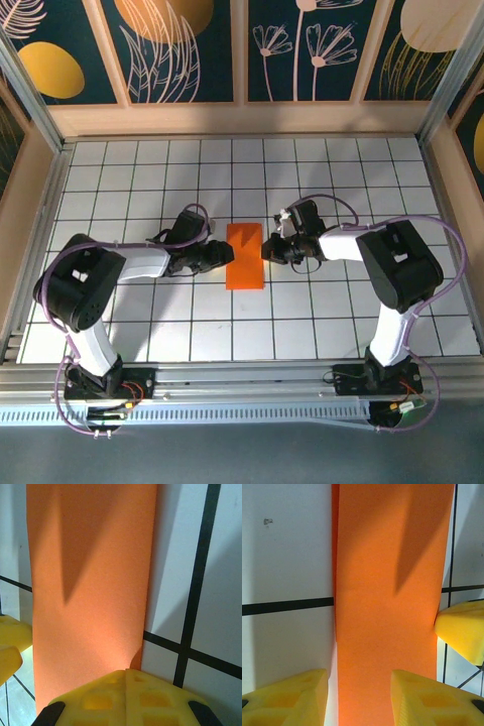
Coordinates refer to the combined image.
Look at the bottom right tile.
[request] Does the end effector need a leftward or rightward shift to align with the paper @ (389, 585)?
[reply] right
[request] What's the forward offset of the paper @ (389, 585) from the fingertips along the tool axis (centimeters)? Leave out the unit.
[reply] 3.8
